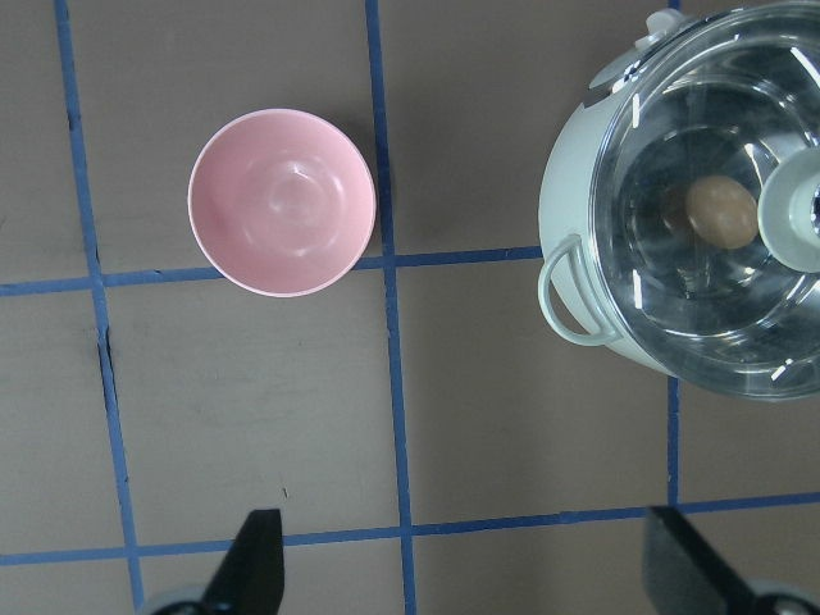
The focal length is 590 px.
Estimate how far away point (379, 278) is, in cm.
49.2
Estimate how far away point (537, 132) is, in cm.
48.0
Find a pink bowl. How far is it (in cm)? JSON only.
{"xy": [279, 188], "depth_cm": 46.8}
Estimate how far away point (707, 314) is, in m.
0.45
